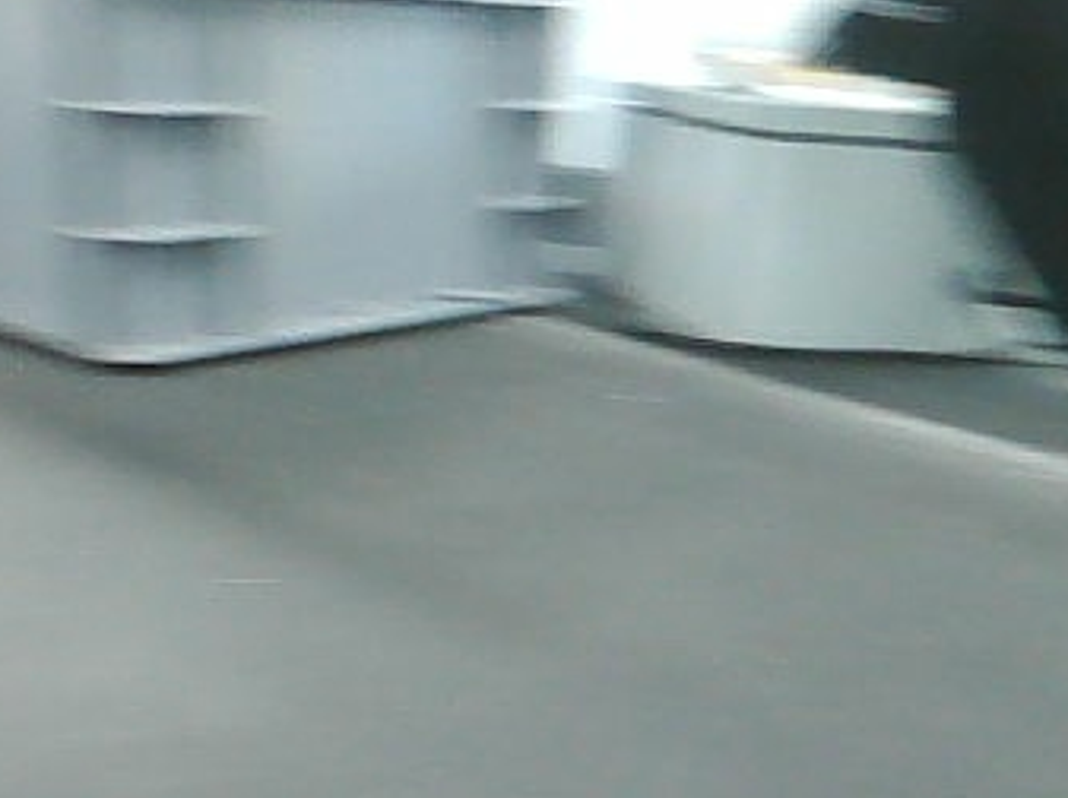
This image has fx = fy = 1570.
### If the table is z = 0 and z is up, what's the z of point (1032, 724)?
0.000m

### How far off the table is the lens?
0.209m

